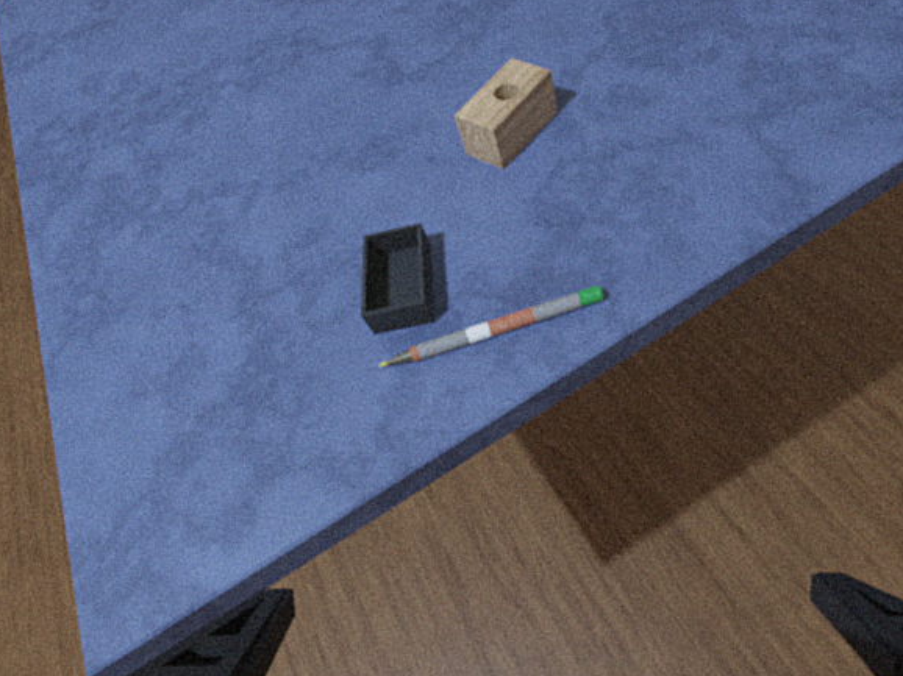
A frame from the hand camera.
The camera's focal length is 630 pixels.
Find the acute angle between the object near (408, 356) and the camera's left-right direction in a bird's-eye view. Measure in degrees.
12

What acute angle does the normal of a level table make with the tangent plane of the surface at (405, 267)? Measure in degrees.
90

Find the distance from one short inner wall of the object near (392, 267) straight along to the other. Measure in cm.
6.2

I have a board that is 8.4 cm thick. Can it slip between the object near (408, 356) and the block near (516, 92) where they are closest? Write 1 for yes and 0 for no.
1

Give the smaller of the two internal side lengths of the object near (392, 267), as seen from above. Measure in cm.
3.6

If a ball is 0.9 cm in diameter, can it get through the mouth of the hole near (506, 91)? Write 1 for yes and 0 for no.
1

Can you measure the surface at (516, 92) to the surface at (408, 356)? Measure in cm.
21.4

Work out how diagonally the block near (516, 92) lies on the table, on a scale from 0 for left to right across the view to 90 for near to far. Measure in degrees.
49

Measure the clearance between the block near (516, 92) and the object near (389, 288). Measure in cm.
8.0

